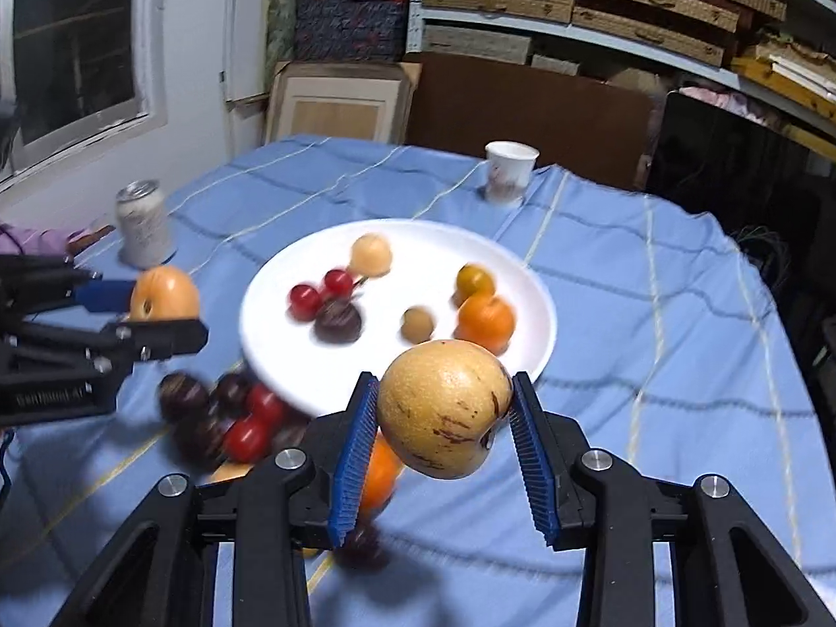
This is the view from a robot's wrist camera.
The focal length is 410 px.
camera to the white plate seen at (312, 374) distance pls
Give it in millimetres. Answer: 287
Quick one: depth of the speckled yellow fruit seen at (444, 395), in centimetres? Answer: 10
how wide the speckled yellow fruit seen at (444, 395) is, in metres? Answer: 0.03
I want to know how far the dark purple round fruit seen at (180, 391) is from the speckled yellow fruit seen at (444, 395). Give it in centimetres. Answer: 24
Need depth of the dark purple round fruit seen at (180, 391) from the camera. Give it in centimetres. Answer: 24
